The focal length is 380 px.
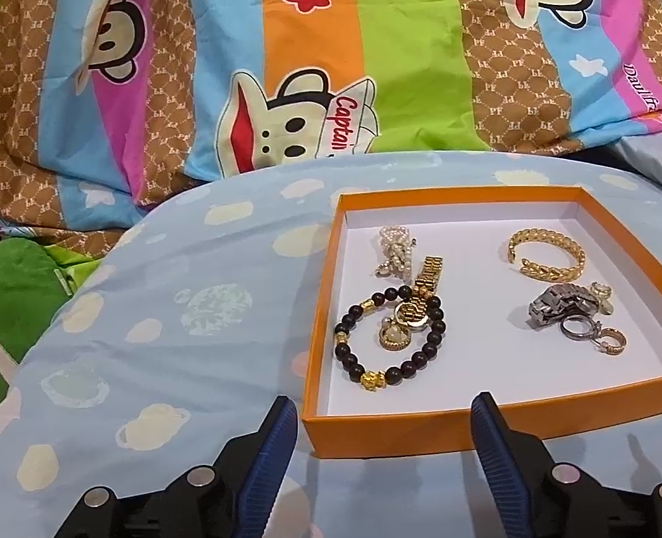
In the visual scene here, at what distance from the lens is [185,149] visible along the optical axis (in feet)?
1.607

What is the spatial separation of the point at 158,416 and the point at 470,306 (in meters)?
0.187

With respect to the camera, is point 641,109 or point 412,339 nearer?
point 412,339

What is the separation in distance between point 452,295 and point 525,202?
0.410ft

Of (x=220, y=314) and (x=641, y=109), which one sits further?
(x=641, y=109)

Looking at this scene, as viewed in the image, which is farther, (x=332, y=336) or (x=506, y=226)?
(x=506, y=226)

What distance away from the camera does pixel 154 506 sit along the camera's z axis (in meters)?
0.067

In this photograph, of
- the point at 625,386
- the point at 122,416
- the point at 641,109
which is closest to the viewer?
the point at 625,386

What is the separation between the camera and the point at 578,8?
417 mm

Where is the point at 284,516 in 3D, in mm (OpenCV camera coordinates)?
(-22, 96, 126)

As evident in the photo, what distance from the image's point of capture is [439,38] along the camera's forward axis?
44.2cm

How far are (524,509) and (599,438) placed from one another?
4.01 inches

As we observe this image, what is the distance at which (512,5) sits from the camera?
437 mm

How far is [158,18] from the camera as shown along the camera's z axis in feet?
1.637

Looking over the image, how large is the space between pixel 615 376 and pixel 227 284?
0.253 meters

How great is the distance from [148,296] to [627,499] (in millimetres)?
304

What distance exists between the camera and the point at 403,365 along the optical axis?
6.91 inches

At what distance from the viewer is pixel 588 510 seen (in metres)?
0.050

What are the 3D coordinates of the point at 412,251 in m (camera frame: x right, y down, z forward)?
(0.058, -0.013, 0.268)

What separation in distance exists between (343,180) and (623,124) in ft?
1.399

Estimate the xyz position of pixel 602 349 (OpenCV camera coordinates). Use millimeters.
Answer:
(146, 42, 164)

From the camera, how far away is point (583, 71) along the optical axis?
42.0 centimetres

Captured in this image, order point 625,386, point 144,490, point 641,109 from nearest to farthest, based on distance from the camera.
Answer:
1. point 625,386
2. point 144,490
3. point 641,109
